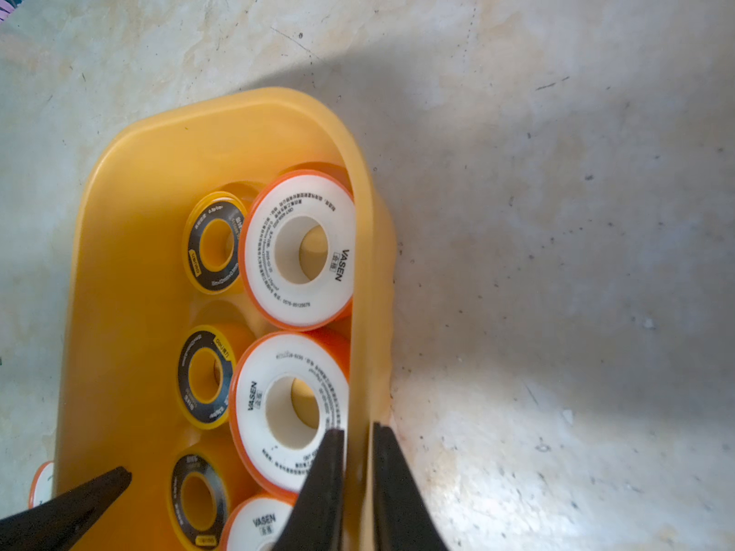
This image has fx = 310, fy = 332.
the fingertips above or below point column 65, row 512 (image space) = above
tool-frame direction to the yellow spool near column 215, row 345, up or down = down
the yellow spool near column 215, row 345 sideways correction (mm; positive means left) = +74
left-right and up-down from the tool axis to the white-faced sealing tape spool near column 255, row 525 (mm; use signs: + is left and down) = [+44, +77]
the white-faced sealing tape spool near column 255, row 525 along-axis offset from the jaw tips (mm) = 16
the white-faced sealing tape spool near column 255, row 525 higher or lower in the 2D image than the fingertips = lower
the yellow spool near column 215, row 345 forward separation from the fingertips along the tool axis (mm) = 71
